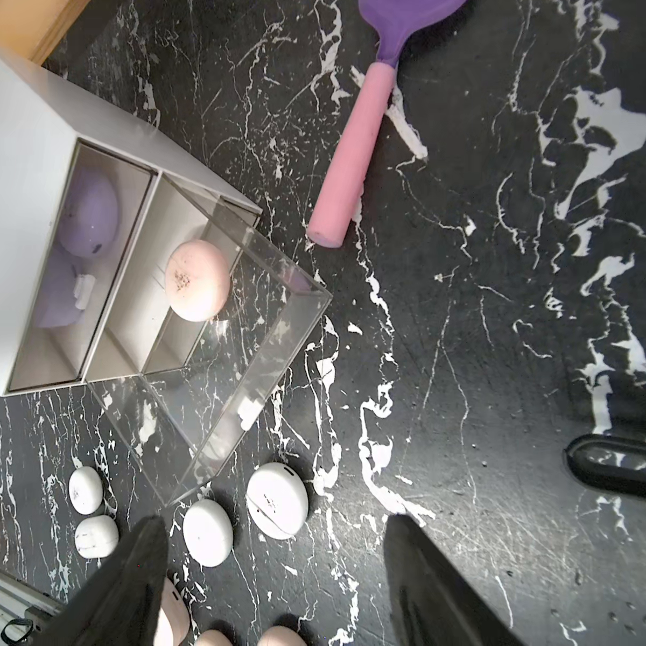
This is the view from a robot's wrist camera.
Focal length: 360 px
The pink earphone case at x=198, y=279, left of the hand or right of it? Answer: left
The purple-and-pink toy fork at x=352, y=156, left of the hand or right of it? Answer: right
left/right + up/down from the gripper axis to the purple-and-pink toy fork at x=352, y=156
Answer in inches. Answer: right by 1.8 in; up by 3.0 in
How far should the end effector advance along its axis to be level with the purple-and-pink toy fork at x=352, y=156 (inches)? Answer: 7.2 in
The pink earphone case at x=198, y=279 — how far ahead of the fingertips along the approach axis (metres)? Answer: 0.156 m
